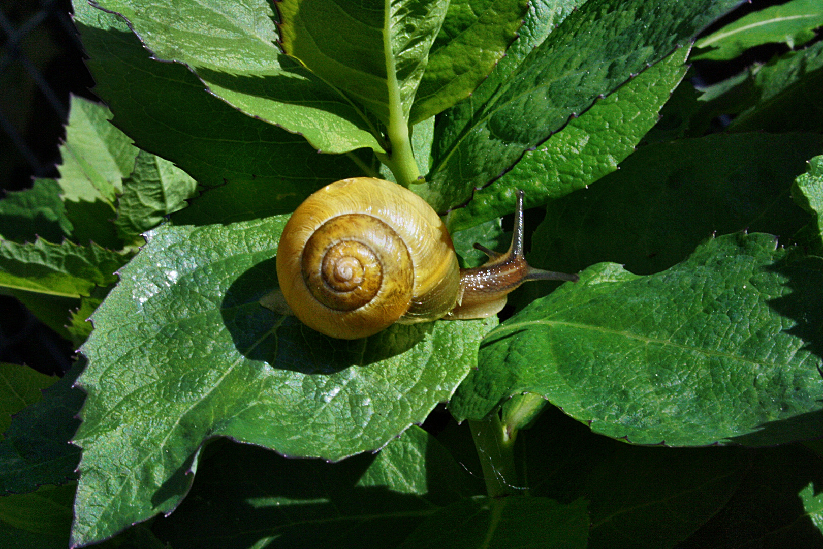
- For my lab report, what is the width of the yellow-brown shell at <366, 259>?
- 21 millimeters wide.
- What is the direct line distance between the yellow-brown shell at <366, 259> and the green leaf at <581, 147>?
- The distance is about 30 millimeters.
